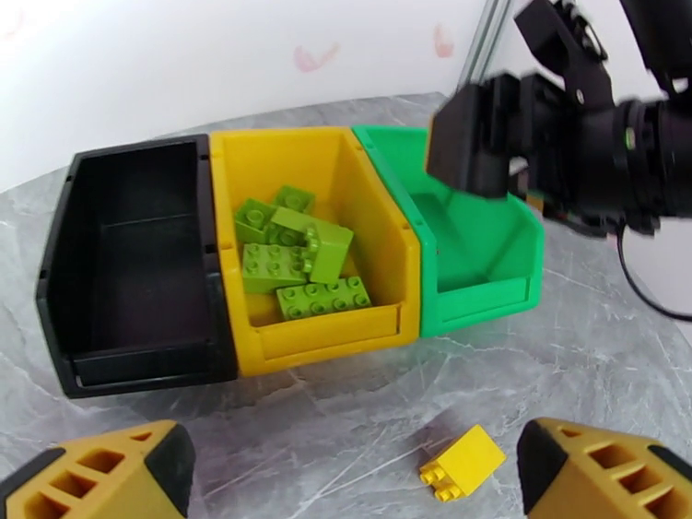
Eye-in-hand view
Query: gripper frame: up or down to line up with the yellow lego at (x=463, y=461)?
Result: down
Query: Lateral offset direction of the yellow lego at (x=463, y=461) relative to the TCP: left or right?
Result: right
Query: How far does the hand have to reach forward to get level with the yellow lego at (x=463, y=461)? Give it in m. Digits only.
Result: 0.063
